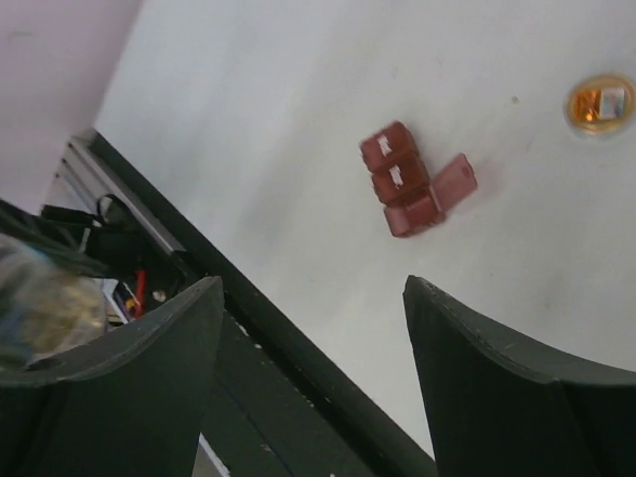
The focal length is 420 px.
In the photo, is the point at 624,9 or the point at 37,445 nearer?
the point at 37,445

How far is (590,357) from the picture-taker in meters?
0.255

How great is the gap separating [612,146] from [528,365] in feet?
0.828

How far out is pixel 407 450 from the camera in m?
0.317

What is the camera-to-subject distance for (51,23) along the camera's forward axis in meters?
0.609

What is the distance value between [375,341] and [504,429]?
273mm

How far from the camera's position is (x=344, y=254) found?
36.6cm

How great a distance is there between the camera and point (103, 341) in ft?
0.292

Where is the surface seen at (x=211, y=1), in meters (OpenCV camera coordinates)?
(-0.135, -0.300, 0.527)

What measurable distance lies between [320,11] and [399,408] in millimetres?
373

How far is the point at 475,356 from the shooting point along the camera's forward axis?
8.4cm

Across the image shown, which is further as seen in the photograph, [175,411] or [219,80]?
[219,80]

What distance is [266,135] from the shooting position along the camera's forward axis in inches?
17.32

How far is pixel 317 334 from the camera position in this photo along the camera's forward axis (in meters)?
0.374

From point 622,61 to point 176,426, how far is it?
319 millimetres

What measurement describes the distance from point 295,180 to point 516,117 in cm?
19.9

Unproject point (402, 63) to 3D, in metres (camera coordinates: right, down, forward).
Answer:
(0.072, -0.148, 0.355)

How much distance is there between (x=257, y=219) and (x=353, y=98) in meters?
0.150

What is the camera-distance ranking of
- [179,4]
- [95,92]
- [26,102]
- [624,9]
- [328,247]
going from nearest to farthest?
[624,9], [328,247], [179,4], [26,102], [95,92]

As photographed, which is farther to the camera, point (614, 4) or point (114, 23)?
point (114, 23)

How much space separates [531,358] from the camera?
77 mm

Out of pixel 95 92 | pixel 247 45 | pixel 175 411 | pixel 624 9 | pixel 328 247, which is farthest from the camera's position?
pixel 95 92

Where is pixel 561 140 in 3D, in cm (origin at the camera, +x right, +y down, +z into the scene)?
(16.2, -6.5, 27.8)
